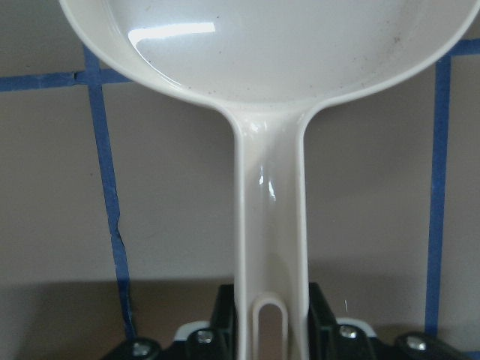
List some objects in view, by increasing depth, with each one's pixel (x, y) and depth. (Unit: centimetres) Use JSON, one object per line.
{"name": "blue tape", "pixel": [443, 65], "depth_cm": 23.2}
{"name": "blue tape", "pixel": [93, 74], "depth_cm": 24.3}
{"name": "blue tape", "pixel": [108, 76], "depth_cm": 24.3}
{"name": "blue tape", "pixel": [64, 79], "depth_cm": 24.4}

